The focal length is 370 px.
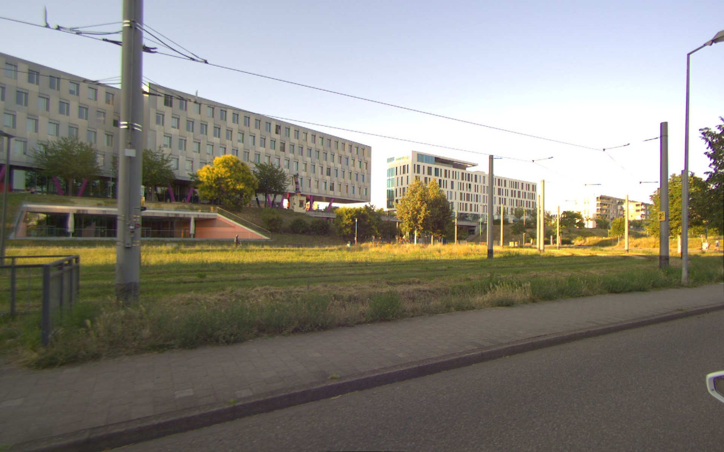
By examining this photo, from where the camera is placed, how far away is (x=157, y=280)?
966 cm

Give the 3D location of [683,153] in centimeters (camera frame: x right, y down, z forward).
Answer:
(1033, -234, 1201)

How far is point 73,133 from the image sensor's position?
55462 millimetres

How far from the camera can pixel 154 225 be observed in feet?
190

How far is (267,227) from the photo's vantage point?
194 ft

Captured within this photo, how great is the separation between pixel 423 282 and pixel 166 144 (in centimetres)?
7243

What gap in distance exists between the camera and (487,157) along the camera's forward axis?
23.9 metres

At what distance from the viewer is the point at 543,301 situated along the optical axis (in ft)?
26.5

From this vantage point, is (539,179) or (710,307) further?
(539,179)

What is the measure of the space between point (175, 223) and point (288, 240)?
67.8ft

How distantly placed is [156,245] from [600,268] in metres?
38.7

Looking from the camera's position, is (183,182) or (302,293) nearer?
(302,293)

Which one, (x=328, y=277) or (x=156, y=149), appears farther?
(x=156, y=149)

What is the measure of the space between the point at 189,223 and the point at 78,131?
3074cm

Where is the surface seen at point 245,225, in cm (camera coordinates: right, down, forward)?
(-1877, -43, 5834)

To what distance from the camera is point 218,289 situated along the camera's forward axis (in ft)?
26.6

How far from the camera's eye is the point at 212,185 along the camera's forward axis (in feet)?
194

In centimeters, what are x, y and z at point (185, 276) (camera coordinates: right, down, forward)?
(-490, 126, 1015)

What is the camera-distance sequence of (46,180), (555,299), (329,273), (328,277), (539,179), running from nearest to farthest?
(555,299), (328,277), (329,273), (539,179), (46,180)

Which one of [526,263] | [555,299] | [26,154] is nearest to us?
[555,299]

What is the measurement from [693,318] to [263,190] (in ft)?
231

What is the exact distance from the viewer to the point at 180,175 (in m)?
71.0

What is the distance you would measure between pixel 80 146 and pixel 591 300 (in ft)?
244
